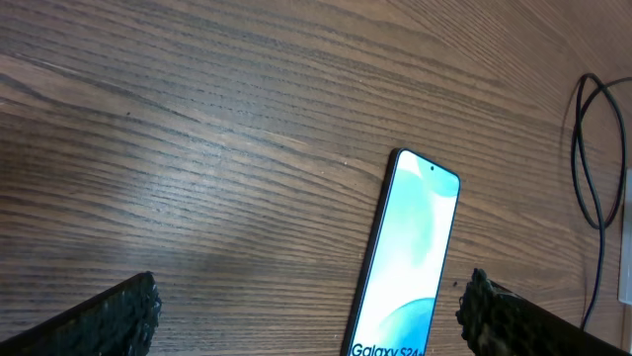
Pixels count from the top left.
Input: pointing at the phone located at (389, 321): required horizontal and vertical move
Output: Move 2.1 inches to the right and 4.6 inches down to align with the phone.
Input: Give me the depth of the phone.
Output: Looks like 8.9 inches.
